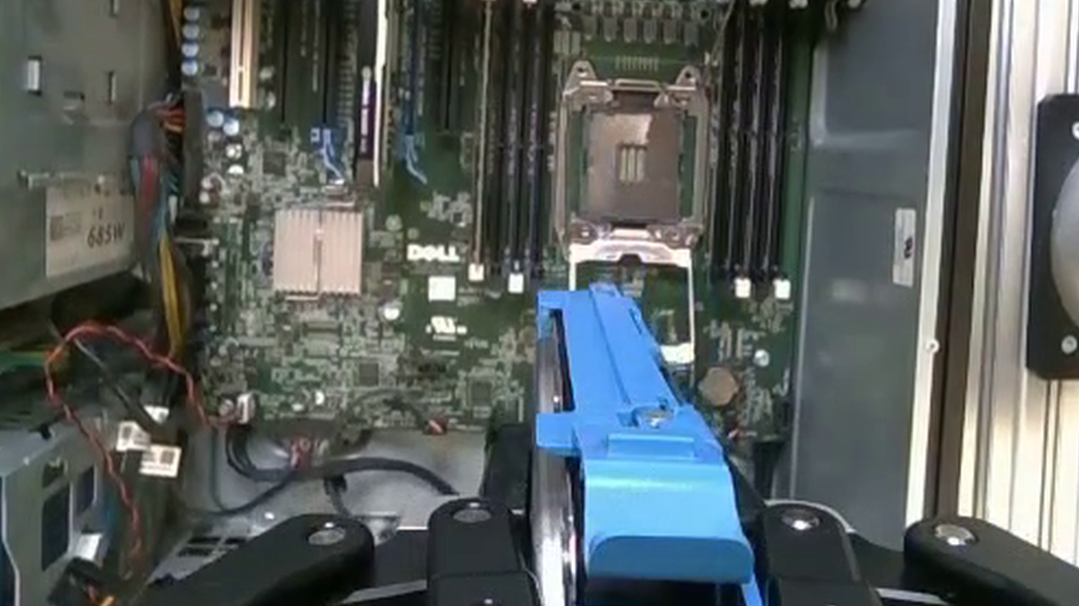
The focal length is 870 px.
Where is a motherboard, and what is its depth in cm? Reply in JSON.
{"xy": [476, 92], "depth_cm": 44.6}
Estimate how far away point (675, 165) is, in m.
0.452
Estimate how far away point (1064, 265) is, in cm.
47.8
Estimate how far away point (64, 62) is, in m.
0.340
